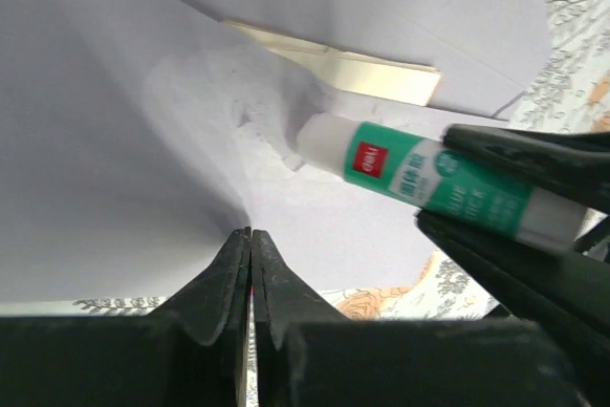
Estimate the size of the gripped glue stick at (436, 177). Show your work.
Real span ≈ 7.8 cm
Endpoints: (300, 130), (579, 226)
Span in pixels = √((579 - 300)² + (226 - 130)²) = 295 px
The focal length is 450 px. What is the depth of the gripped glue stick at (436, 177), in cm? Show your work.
Distance from the camera = focal length × real span / span in pixels = 450 × 7.8 / 295 = 11.9 cm
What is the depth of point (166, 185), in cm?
13.2
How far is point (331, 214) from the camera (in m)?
0.177
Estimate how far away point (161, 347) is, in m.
0.034
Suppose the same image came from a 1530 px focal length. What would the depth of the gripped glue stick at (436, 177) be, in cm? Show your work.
Distance from the camera = focal length × real span / span in pixels = 1530 × 7.8 / 295 = 40.5 cm
